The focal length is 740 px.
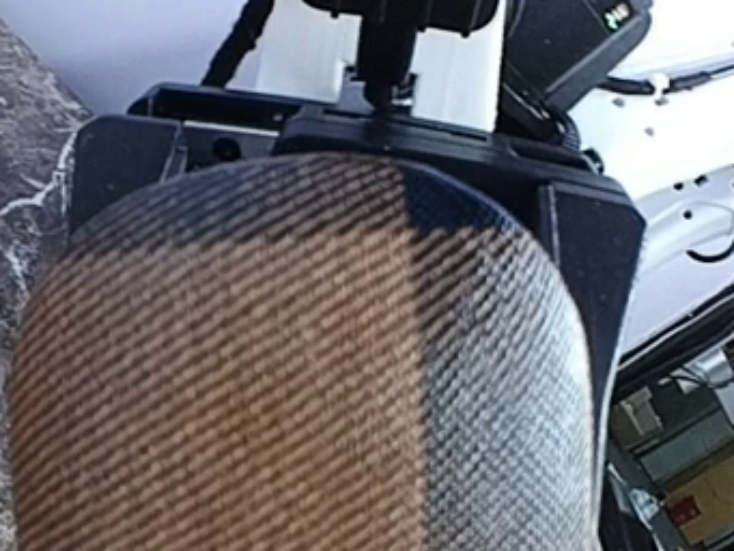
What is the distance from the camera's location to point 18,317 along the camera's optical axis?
341 mm

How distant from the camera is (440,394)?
0.064 metres

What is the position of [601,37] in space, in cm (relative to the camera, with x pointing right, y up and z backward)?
(6.8, 7.0, -20.1)

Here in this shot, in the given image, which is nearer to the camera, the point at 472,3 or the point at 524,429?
the point at 524,429

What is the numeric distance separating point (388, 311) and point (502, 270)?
1.1 centimetres

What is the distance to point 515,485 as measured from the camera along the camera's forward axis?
66 mm

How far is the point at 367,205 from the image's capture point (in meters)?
0.066

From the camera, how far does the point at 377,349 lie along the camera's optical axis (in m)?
0.063

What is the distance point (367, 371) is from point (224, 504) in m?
0.017

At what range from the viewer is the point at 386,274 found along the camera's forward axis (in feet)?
0.211

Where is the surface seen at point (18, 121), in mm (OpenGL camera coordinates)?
(-228, 108, -449)

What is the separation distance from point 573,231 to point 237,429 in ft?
0.333

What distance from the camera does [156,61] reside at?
2.011 feet

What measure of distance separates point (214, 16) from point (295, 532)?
606mm

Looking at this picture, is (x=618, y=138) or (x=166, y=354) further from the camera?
(x=618, y=138)

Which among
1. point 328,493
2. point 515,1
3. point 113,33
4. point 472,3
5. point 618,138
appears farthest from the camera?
point 113,33

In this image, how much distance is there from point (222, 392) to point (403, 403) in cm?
1.6

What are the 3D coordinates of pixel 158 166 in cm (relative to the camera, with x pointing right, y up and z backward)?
(-3.9, 2.1, -13.6)

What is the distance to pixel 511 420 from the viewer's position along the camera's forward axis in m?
0.066

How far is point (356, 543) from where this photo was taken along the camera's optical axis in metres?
0.061

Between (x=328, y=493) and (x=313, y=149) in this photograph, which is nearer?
(x=328, y=493)

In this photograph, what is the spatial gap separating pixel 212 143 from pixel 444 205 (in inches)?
3.18

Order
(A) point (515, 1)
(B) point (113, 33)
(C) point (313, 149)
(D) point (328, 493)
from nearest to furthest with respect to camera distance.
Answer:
(D) point (328, 493) < (C) point (313, 149) < (A) point (515, 1) < (B) point (113, 33)
